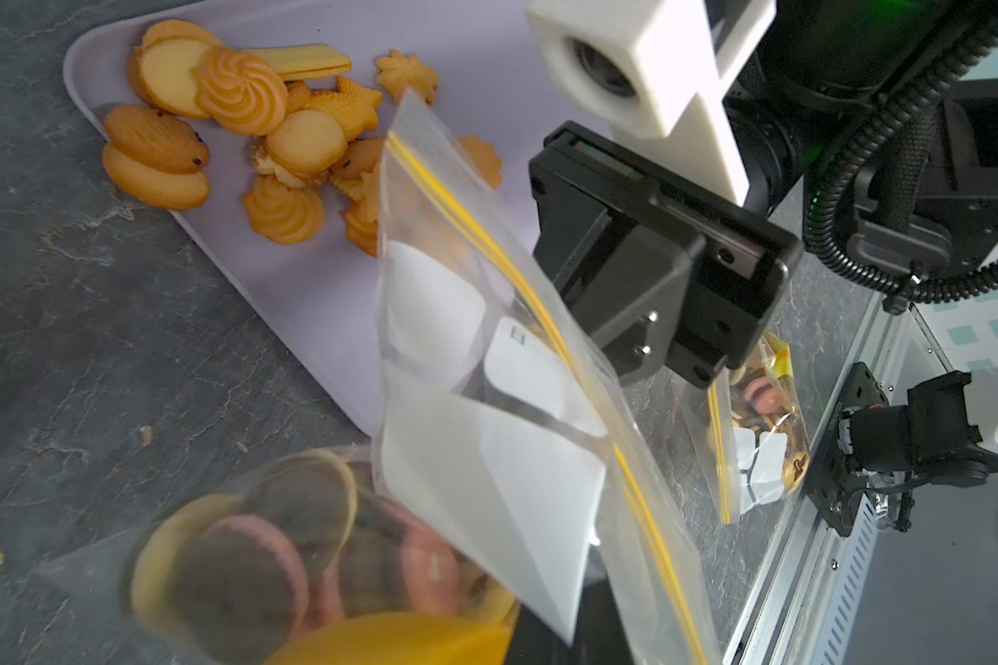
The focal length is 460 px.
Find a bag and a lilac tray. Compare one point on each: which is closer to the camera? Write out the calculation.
Bag: pixel (741, 417), depth ~ 33.3 cm
Lilac tray: pixel (438, 2), depth ~ 37.6 cm
Compare the depths: 33.3 < 37.6
Answer: bag
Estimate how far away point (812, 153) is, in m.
0.18
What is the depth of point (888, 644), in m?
0.47
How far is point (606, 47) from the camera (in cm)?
9.2
